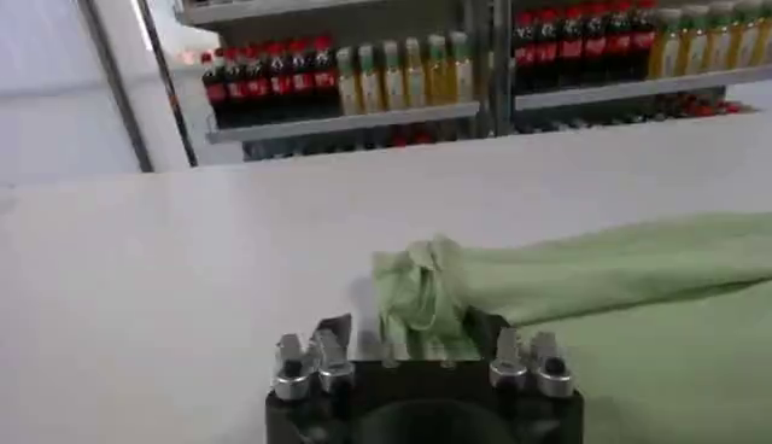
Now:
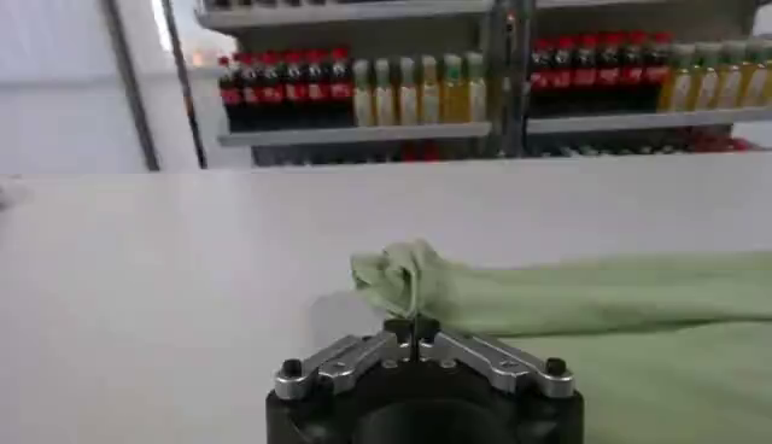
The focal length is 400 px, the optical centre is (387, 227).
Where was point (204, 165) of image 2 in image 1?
[194, 164]
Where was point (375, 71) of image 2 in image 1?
[359, 58]
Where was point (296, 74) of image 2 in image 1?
[279, 65]
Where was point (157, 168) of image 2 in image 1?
[150, 170]
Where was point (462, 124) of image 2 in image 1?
[451, 106]
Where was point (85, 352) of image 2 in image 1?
[65, 353]
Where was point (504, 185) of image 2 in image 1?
[484, 163]
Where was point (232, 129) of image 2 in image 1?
[220, 126]
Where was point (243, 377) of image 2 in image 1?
[216, 366]
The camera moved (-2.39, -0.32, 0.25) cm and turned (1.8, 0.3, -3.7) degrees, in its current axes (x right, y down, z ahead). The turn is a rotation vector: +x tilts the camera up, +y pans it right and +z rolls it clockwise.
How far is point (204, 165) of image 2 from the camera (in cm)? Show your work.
Same point in image 1: (194, 164)
Lens distortion: small
Corrected for the turn = (194, 164) rotated by (-1.8, -0.3, 3.7) degrees = (196, 164)
Shift in x = 196 - 204 = -8 px, too small to triangulate
Depth by eye ≈ 127.8 cm
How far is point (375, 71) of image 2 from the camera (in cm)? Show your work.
Same point in image 1: (359, 58)
Lens distortion: small
Corrected for the turn = (359, 58) rotated by (-1.8, -0.3, 3.7) degrees = (368, 71)
Shift in x = 368 - 375 = -7 px, too small to triangulate
Depth by eye ≈ 125.8 cm
